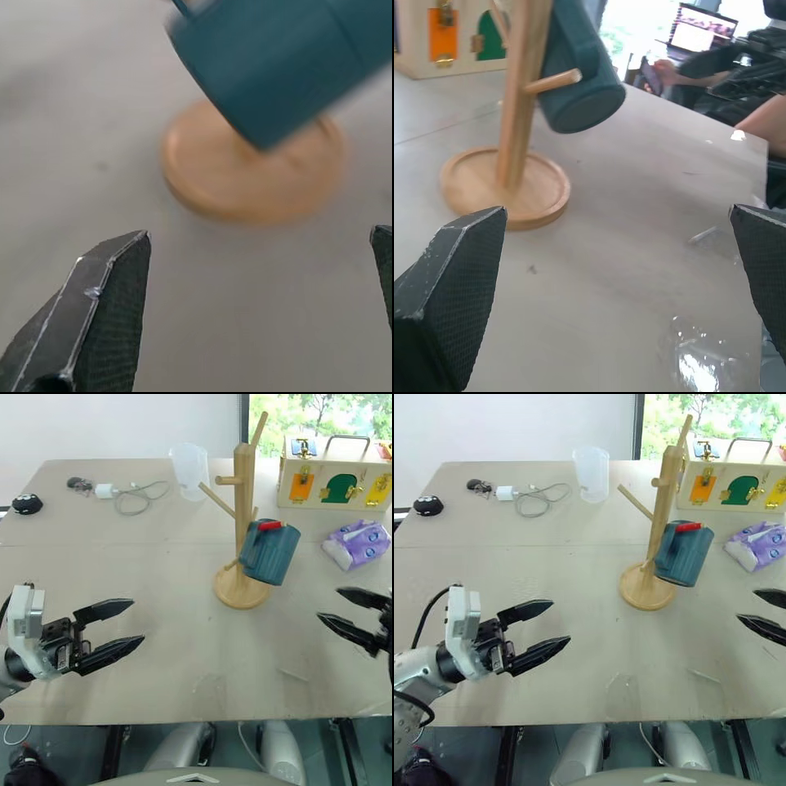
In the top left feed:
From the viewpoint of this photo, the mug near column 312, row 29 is 17.2 centimetres away.
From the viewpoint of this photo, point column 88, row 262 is 7.8 centimetres away.
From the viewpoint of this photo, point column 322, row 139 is 29.3 centimetres away.
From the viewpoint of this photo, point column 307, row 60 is 17.9 centimetres away.
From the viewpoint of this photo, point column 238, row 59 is 18.2 centimetres away.
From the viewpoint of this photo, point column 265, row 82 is 18.5 centimetres away.
